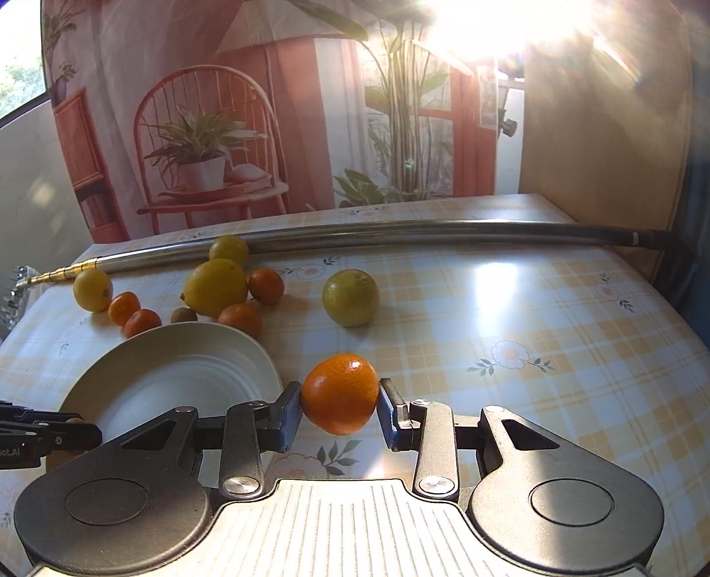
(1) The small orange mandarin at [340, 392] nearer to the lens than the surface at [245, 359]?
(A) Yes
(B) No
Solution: (A)
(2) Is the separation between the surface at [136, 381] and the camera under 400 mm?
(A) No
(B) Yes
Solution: (B)
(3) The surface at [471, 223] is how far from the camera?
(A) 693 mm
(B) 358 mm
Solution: (B)
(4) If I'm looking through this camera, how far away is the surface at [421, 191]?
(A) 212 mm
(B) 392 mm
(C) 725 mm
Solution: (C)
